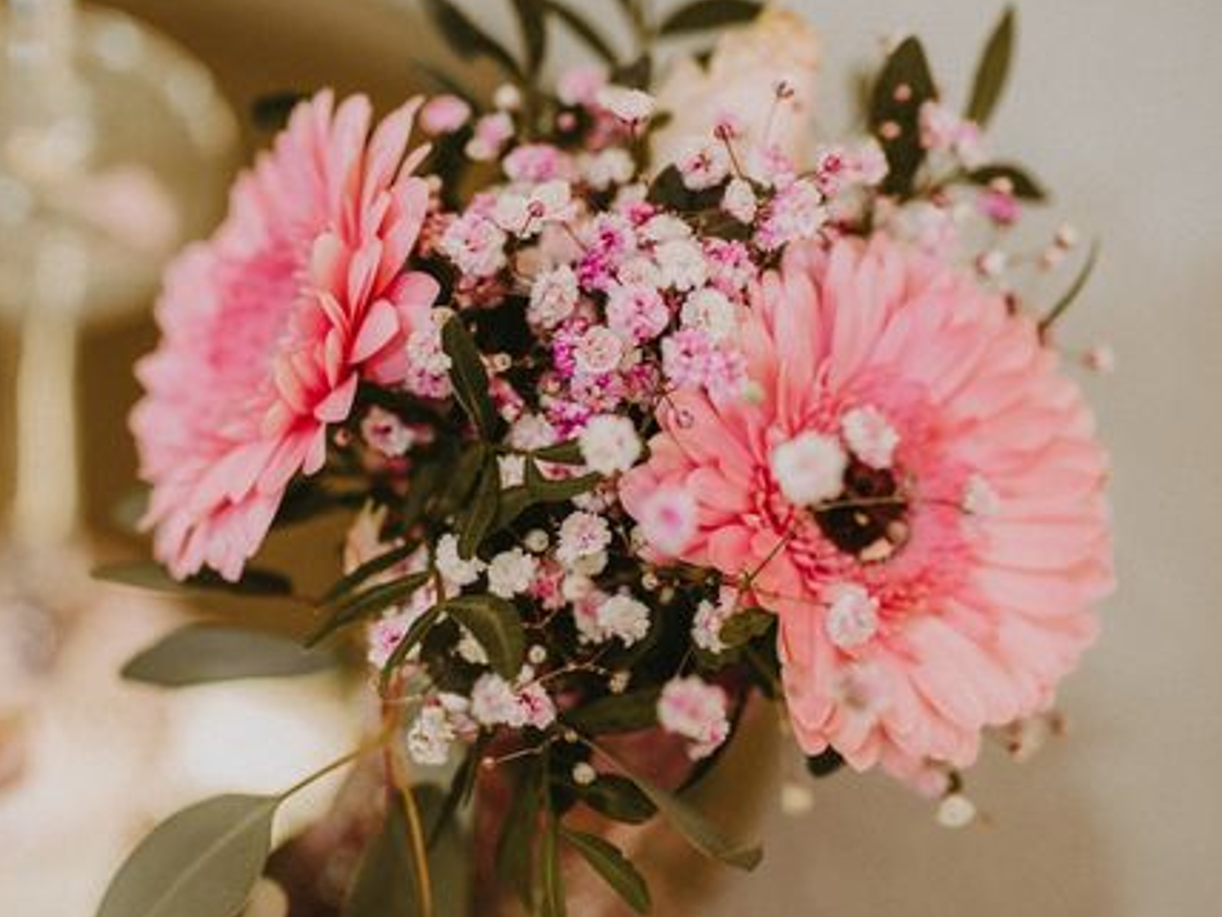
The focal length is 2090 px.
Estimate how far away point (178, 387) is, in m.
0.37
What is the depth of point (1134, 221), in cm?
65.5
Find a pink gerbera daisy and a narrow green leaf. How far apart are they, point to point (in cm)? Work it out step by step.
Pink gerbera daisy: pixel (897, 504), depth ≈ 34.4 cm
Narrow green leaf: pixel (164, 912), depth ≈ 35.6 cm
Gap across the image ≈ 14.1 cm
Depth gap = 35.6 - 34.4 = 1.2 cm
Straight-line distance = √(gap across the image² + depth gap²) = √(14.1² + 1.2²) = 14.2 cm
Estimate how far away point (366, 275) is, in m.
0.33
